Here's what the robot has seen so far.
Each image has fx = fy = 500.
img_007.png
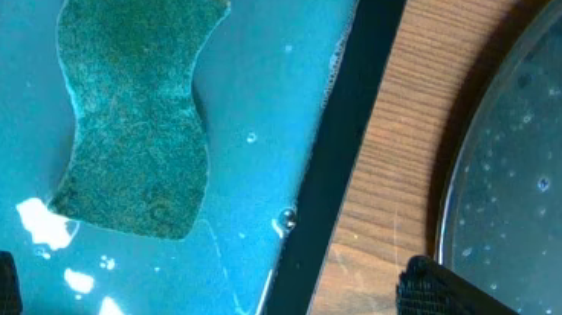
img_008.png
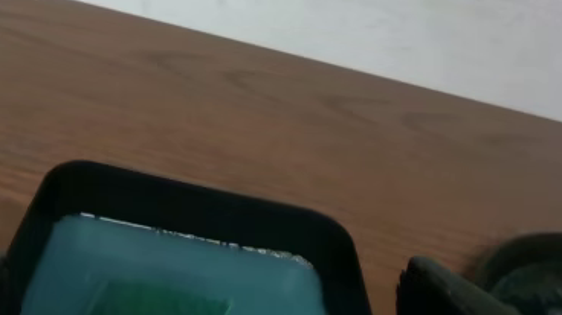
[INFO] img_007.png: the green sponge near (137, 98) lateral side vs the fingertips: Left
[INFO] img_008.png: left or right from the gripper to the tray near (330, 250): Right
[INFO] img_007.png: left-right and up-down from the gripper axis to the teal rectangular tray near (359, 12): 0.076 m right, 0.005 m up
